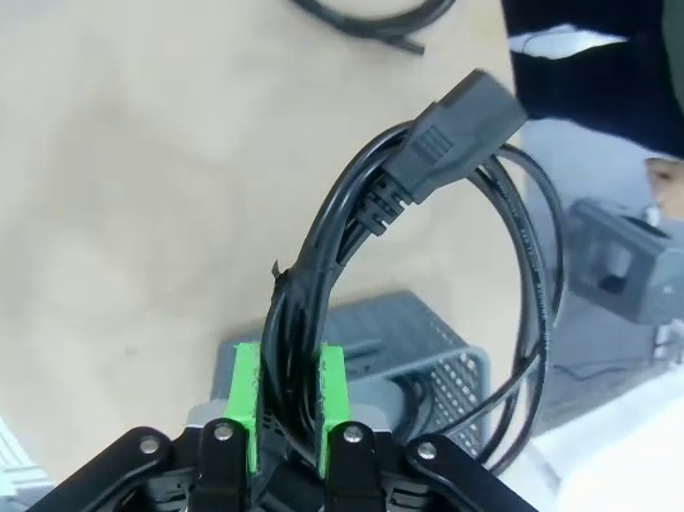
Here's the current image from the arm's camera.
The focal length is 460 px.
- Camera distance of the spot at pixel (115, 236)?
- Roughly 36.1 centimeters.
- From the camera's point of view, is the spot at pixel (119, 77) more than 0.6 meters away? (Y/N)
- N
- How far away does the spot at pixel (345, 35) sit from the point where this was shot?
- Its depth is about 34.4 centimeters.
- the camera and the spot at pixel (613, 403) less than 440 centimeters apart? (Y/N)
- Y
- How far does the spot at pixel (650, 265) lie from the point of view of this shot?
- The depth is 118.5 centimeters.
